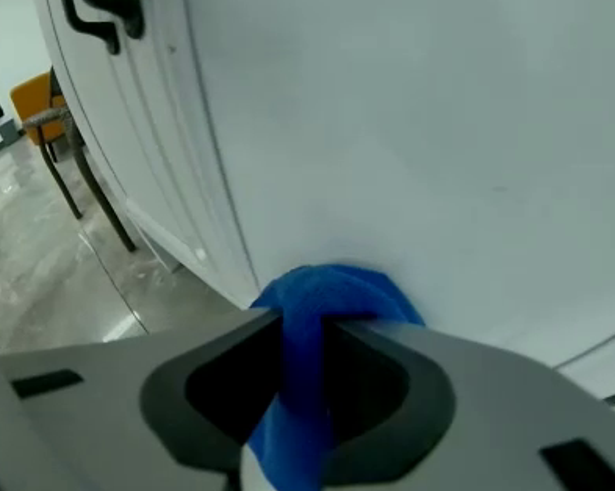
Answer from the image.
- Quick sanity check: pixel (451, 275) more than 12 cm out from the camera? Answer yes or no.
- No
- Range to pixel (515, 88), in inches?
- 1.2 in
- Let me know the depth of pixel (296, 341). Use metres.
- 0.104 m
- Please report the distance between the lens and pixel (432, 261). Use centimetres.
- 7.7 cm
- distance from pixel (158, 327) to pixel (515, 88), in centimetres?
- 60.1 cm
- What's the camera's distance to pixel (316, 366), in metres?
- 0.105 m
